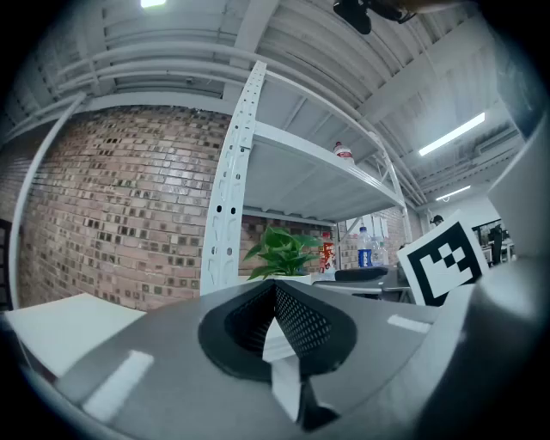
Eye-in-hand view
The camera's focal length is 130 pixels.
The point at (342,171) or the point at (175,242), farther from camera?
Probably the point at (175,242).

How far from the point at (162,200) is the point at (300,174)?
Close to 80.9 centimeters.

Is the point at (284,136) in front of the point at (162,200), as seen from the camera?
Yes.

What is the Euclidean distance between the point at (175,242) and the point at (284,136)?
approx 77.1 centimeters

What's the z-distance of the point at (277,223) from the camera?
Estimated at 93.8 centimeters.

